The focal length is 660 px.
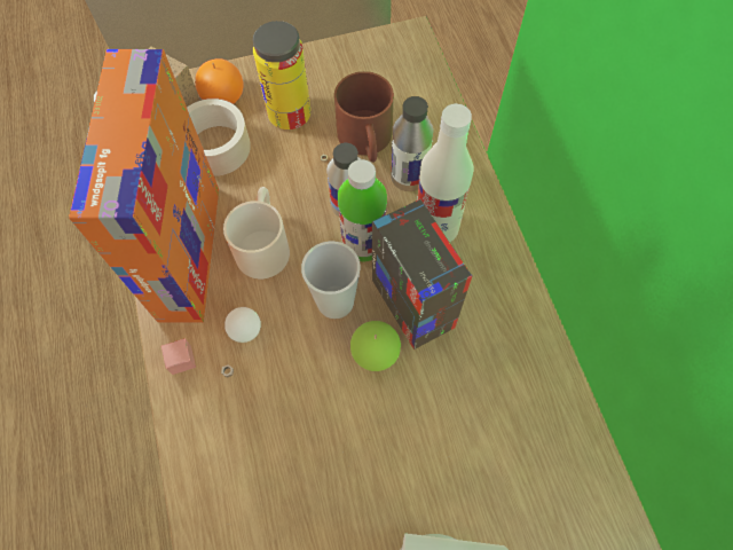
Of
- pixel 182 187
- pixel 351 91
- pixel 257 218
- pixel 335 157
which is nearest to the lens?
pixel 182 187

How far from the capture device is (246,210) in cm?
81.9

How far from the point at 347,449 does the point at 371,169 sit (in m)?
0.321

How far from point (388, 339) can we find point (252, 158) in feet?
1.137

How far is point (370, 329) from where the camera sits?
761mm

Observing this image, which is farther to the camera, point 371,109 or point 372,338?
point 371,109

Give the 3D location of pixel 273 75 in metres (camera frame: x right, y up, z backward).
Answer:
(-0.119, 0.255, -0.837)

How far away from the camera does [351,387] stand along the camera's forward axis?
787 millimetres

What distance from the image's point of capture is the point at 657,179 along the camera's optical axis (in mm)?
857

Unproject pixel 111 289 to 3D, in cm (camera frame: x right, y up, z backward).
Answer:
(-62.4, -3.5, -160.5)

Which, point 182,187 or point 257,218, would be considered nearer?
point 182,187

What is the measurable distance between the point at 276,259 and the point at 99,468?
88.7 cm

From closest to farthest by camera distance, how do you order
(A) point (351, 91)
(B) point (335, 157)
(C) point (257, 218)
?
(B) point (335, 157), (C) point (257, 218), (A) point (351, 91)

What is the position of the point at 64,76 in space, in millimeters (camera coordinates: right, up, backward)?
(-868, 571, -1886)

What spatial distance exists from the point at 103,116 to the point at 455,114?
345 mm

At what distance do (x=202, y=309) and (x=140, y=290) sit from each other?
101 millimetres

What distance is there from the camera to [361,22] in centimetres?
129.2

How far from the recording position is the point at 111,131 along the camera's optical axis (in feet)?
2.037

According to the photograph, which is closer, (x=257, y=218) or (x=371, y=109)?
(x=257, y=218)

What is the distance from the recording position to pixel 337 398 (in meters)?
0.781

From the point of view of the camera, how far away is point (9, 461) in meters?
1.436

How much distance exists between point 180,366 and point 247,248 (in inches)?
7.03

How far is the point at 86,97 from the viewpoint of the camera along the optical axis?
1852mm
